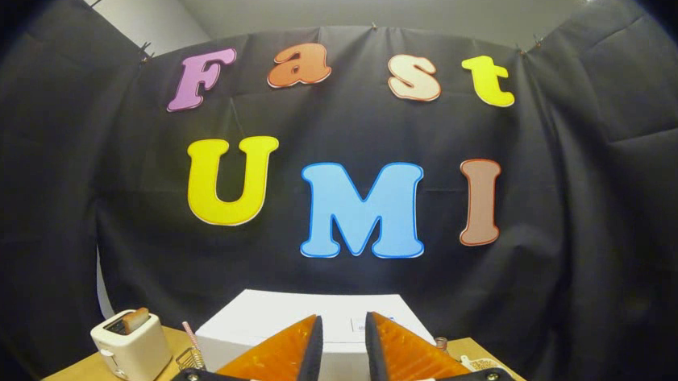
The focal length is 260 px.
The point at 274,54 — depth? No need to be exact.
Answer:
33 in
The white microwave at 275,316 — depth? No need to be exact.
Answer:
17 in
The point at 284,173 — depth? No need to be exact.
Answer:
28 in
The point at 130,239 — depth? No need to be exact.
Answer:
27 in
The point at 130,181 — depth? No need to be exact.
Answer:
28 in
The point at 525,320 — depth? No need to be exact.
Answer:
24 in
